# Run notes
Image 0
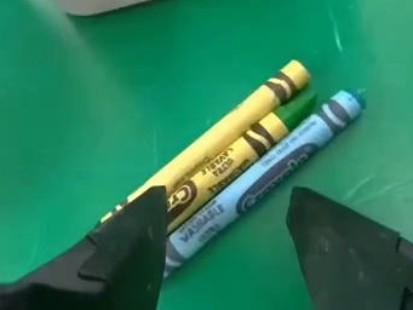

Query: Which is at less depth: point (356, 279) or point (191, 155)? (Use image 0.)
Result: Point (356, 279).
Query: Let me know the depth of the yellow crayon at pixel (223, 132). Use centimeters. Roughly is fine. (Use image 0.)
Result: 11 cm.
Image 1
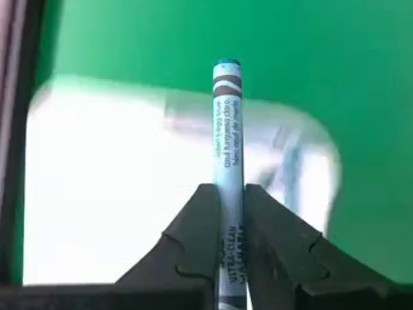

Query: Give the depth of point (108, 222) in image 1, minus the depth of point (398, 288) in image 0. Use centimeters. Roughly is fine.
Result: 21 cm.
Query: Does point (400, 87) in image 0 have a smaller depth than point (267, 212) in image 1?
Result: No.
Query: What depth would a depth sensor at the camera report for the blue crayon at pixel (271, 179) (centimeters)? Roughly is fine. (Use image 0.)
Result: 11 cm.
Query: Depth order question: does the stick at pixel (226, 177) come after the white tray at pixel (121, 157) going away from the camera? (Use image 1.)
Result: No.
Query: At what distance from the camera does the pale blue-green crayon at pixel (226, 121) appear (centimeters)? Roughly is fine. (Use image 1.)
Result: 10 cm.
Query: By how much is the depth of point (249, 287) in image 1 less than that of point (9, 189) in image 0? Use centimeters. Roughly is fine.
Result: 5 cm.
